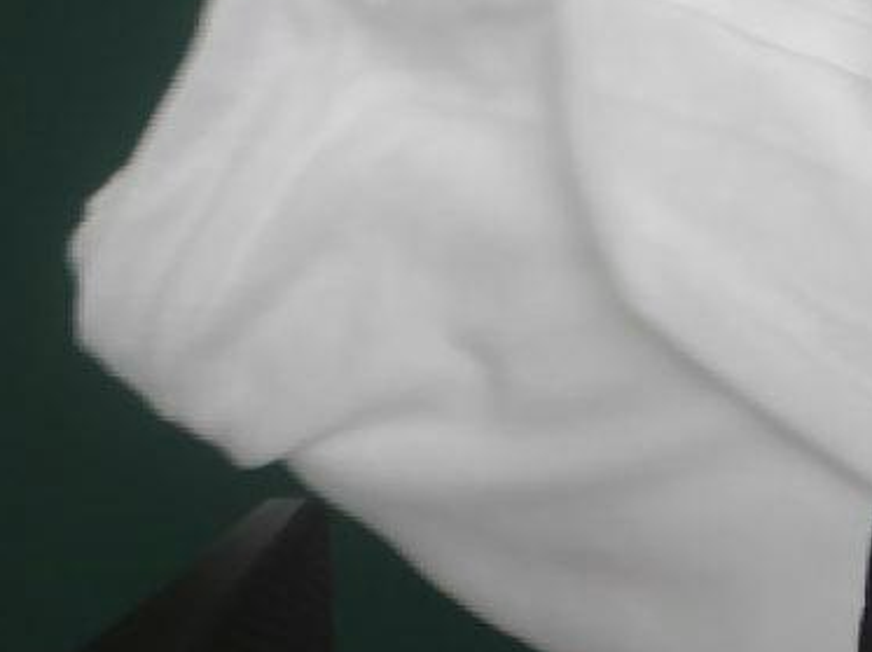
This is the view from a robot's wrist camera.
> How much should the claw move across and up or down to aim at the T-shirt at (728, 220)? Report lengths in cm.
right by 2.8 cm / up by 0.2 cm
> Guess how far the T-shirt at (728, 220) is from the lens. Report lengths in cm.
about 23.6 cm
